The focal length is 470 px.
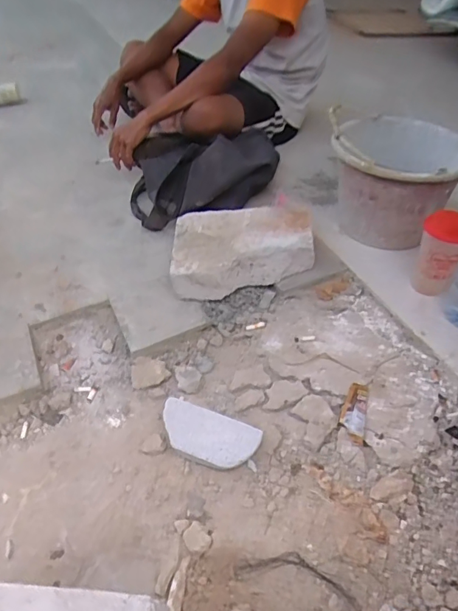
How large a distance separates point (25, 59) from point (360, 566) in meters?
1.916

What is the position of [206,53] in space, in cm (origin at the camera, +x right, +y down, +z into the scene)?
(-6.2, -69.7, 131.6)

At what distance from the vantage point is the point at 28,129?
1406 mm

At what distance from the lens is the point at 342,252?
97.9 cm

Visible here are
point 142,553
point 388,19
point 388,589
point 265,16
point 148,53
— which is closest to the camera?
point 388,589

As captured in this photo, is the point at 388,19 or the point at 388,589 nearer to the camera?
the point at 388,589

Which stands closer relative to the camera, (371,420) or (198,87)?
(371,420)

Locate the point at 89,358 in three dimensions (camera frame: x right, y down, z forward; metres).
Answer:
(-0.249, 0.095, 0.848)

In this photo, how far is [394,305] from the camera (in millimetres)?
861

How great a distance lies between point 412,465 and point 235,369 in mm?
312

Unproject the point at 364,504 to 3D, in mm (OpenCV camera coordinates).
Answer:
(180, 264, 624)

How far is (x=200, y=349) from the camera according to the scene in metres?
0.841

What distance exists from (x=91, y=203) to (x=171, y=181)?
23.4 cm

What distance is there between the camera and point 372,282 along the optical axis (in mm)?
898

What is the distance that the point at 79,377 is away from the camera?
82.2cm

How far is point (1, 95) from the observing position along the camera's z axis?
4.735 ft

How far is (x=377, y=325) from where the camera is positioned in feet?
2.752

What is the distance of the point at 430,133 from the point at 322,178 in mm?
274

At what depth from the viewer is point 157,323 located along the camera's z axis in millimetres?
842

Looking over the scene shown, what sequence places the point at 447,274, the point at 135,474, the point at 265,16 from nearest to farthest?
the point at 135,474 < the point at 447,274 < the point at 265,16

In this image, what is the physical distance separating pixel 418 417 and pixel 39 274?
0.747 metres

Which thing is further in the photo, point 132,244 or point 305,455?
point 132,244

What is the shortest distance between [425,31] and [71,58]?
171.3cm
